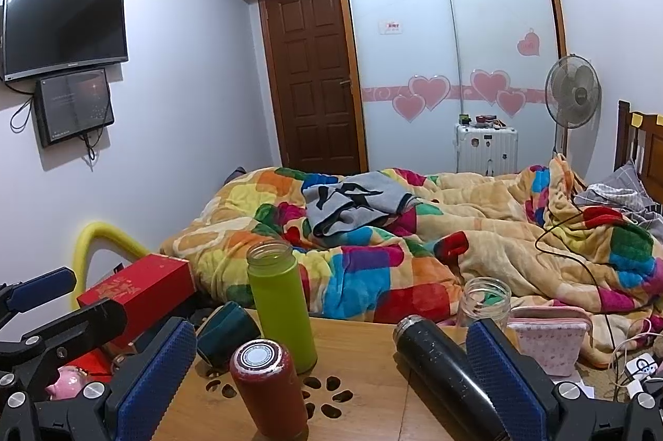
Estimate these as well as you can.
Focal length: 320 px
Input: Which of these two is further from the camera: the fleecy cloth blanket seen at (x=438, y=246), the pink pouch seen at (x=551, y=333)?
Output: The fleecy cloth blanket.
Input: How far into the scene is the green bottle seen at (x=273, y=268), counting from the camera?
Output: Approx. 356 mm.
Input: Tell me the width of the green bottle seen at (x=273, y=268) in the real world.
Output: Approx. 59 mm.
